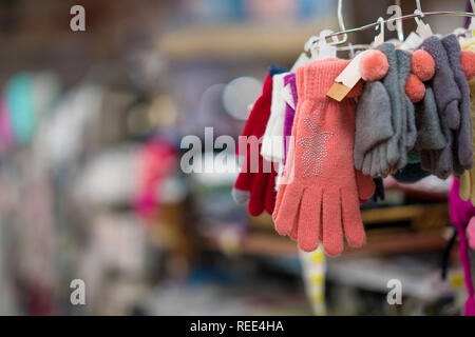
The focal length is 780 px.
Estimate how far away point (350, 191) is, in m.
0.895
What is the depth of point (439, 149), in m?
0.872
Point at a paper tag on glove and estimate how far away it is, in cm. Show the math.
Pixel: (346, 79)
Edges: (334, 98), (364, 52)
Apparent size = sqrt((364 - 334)**2 + (98 - 52)**2) = 55 px
Real size ~ 6.2 cm
Distance = focal length * real size / apparent size = 780 * 6.2 / 55 = 87.9 cm
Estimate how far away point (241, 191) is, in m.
1.009
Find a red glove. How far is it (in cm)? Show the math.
Pixel: (253, 161)
Edges: (253, 215), (267, 75)
Apparent size = sqrt((267 - 253)**2 + (215 - 75)**2) = 141 px
Real size ~ 17.9 cm
Distance = focal length * real size / apparent size = 780 * 17.9 / 141 = 99.0 cm
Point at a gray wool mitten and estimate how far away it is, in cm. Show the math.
Pixel: (443, 108)
Edges: (437, 37), (443, 178)
Apparent size = sqrt((443 - 437)**2 + (178 - 37)**2) = 141 px
Real size ~ 15.7 cm
Distance = focal length * real size / apparent size = 780 * 15.7 / 141 = 86.9 cm
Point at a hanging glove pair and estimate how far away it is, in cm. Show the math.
Pixel: (321, 166)
Edges: (321, 61), (327, 253)
Apparent size = sqrt((327 - 321)**2 + (253 - 61)**2) = 192 px
Real size ~ 21.9 cm
Distance = focal length * real size / apparent size = 780 * 21.9 / 192 = 89.0 cm
